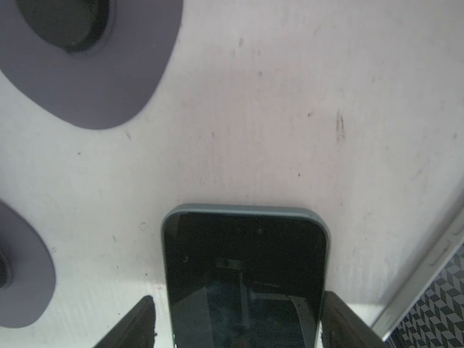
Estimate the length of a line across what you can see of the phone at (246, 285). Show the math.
Physical size ≈ 6.9 cm
Edges: (167, 285), (323, 285)
Size in pixels = 323 − 167 = 156 px
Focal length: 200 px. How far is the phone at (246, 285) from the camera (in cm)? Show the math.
Depth = focal length × physical size ÷ size in pixels = 200 × 6.9 ÷ 156 = 8.8 cm
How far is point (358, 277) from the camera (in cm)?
9.3
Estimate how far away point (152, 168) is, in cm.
9.0
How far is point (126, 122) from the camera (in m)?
0.086
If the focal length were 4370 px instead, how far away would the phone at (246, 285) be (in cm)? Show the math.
Depth = focal length × physical size ÷ size in pixels = 4370 × 6.9 ÷ 156 = 193.3 cm
